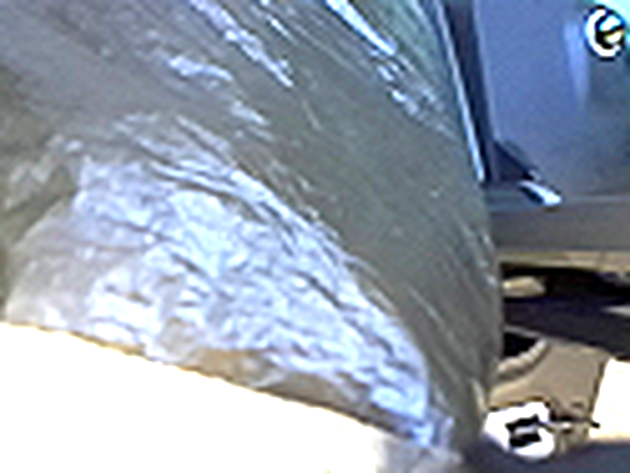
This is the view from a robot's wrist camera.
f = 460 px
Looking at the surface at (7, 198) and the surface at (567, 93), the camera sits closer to the surface at (7, 198).
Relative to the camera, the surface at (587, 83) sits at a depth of 20.8 in.
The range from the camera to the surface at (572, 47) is 20.8 in.
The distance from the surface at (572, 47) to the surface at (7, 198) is 23.7 in.
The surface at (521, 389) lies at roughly 17.9 in from the camera.
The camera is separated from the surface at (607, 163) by 20.6 in.
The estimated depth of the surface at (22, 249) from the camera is 3.9 in.
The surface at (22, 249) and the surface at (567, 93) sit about 22.6 in from each other.
